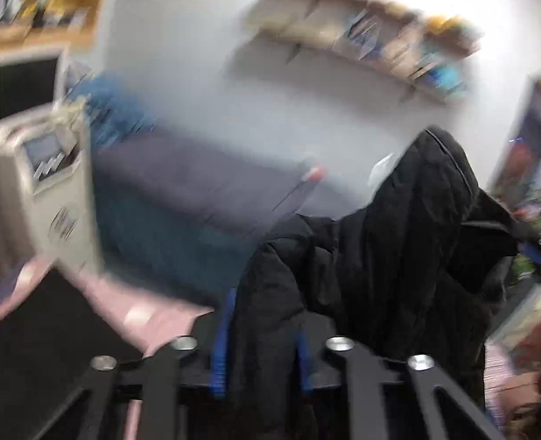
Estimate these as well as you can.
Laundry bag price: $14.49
Input: How far are the wall shelf at pixel (360, 36) and the spot at pixel (194, 102) from each other? Reply in plain English.
Output: Around 114 cm.
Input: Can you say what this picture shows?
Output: It shows a bunched-up black piece of fabric in front of my gripper, in a blurry room with a pale wall and a long dark padded surface behind it.
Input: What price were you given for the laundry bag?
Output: The laundry bag's price is $14.49.
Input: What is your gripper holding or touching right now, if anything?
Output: My gripper appears to be holding a black piece of fabric.
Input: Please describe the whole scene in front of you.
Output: A black piece of fabric stands up in folds in front of my gripper, with a pink surface beneath it. Behind it, out of focus, are a long dark padded surface against a pale wall and a pale machine-like object with a small screen on the left. Assorted items sit on a shelf high on the wall.
